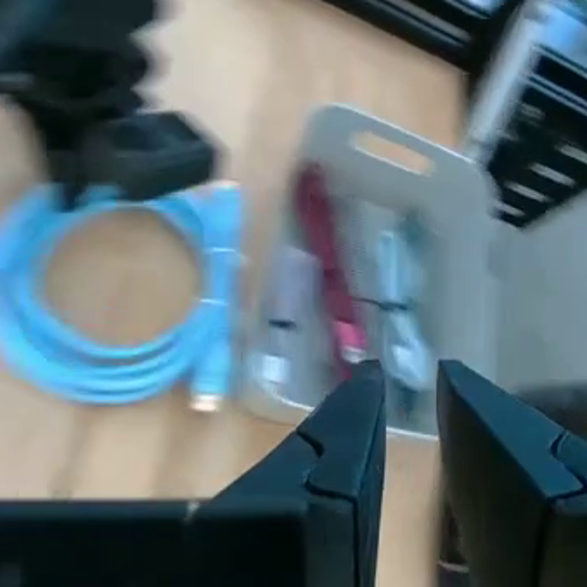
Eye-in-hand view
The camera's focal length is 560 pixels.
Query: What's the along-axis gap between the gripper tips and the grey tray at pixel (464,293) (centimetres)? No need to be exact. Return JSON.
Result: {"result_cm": 25}
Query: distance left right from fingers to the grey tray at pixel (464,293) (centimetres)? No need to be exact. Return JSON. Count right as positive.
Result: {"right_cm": 6}
